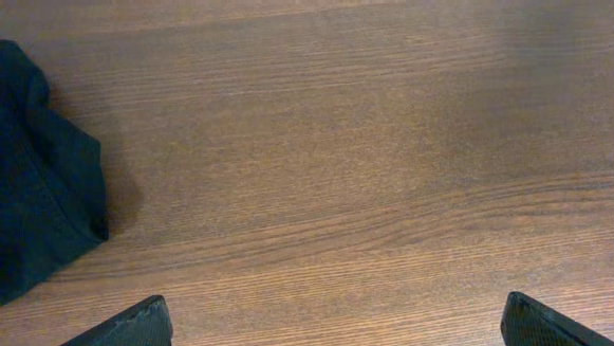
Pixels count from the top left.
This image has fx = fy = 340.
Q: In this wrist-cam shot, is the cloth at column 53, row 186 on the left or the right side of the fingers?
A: left
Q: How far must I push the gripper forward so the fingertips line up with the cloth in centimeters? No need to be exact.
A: 17
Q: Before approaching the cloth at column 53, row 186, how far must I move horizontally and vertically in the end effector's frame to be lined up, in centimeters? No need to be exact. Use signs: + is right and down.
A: (-22, 4)
